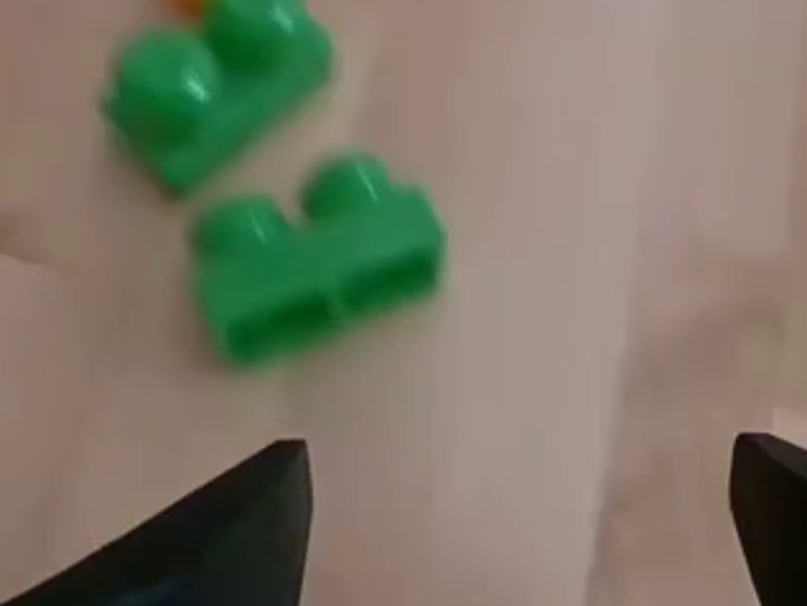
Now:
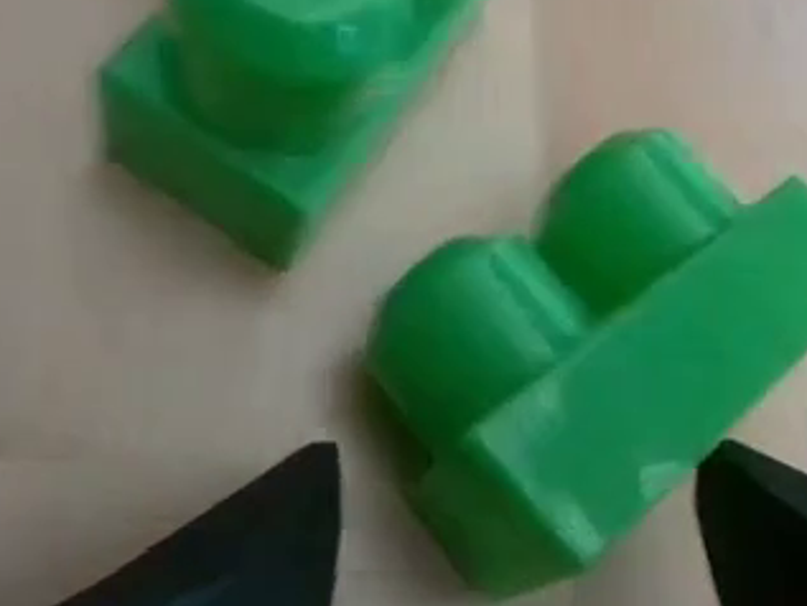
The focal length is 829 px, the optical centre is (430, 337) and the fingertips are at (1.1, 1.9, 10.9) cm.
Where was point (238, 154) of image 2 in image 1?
[157, 151]
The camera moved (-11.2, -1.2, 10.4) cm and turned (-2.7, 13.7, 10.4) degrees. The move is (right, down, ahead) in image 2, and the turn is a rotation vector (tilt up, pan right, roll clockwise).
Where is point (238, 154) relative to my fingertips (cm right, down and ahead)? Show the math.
Same point in image 1: (157, 151)
Lens distortion: small
Corrected for the turn = (157, 151) rotated by (2.7, -13.7, -10.4) degrees = (-129, 163)
Shift in x = -129 - 238 = -367 px
Pixels from centre = -129 - 430 = -559 px
Depth = (focal length · move right - pixels from centre · move ahead) / shift = (829 · (-11.2) - (-559) · 10.4) / (-367) = (-9284.8 - (-5813.6)) / (-367) = -3471.2 / (-367) = 9.5 cm
Right of the camera = (x - centre x) · depth / focal length = (238 - 430) · 9.5 / 829 = -2.2 cm
Down from the camera = (y - centre y) · depth / focal length = (154 - 337) · 9.5 / 829 = -2.1 cm
From the fingertips = (right, down, depth) - fingertips = (-2.2, -2.1, 9.5) - (1.1, 1.9, 10.9) = (-3.3, -4.0, -1.4) cm
Between the fingers? no
